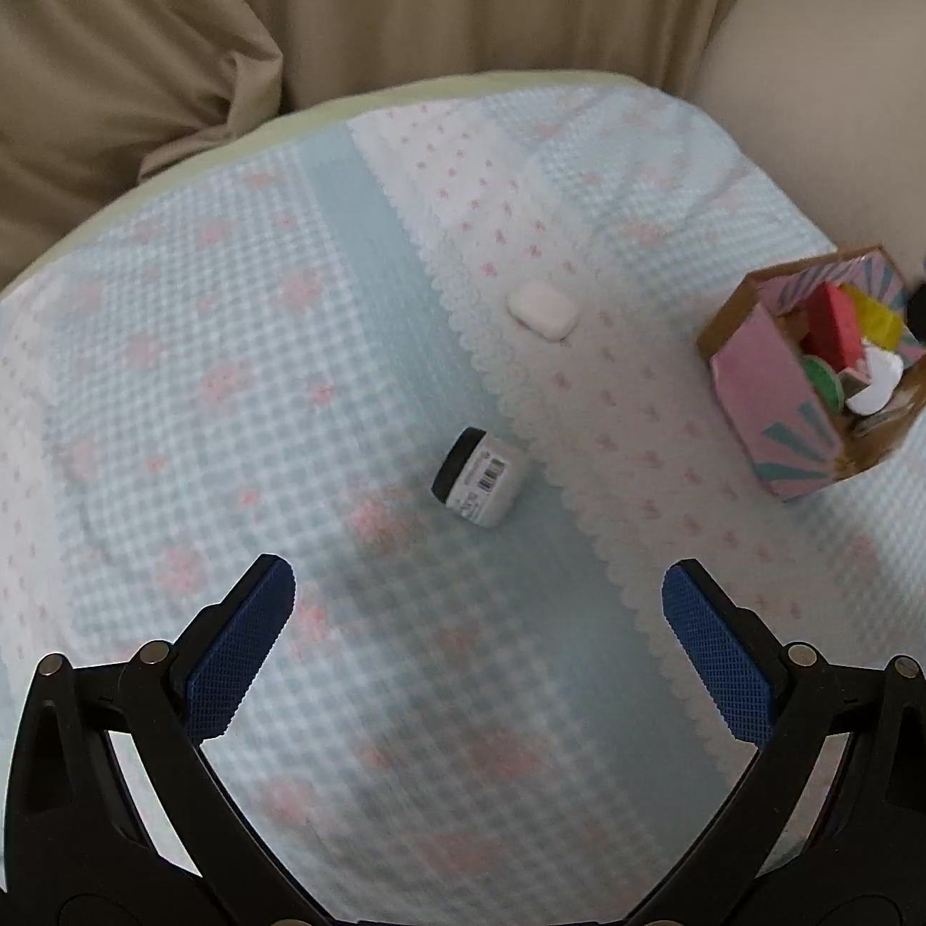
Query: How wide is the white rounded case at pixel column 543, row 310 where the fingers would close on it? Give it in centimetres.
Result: I'd say 6.1 cm.
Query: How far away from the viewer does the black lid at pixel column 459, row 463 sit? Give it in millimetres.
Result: Roughly 267 mm.
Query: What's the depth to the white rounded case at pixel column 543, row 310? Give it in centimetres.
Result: Maybe 35.3 cm.
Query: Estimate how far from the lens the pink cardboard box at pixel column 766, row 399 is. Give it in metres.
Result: It's about 0.293 m away.
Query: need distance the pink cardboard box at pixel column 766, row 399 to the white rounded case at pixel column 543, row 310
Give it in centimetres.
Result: 20.1 cm or so.
